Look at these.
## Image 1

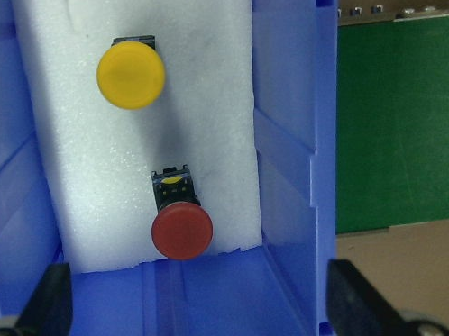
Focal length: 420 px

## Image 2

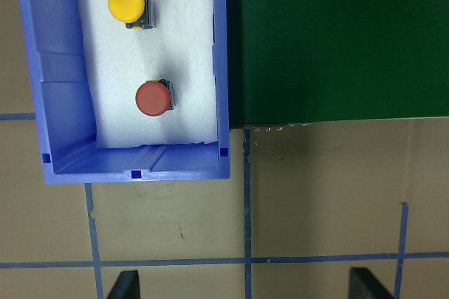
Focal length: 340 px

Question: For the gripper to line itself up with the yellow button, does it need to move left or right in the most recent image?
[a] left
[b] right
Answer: [a]

